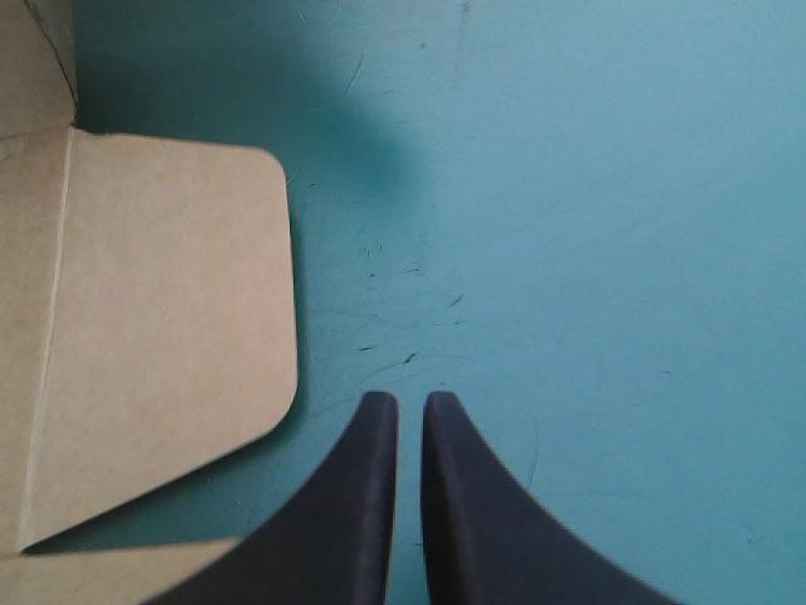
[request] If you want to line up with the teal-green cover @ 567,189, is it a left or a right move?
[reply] right
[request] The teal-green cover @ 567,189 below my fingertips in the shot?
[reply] no
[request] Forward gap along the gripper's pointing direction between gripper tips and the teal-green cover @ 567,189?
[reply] 6.8 inches
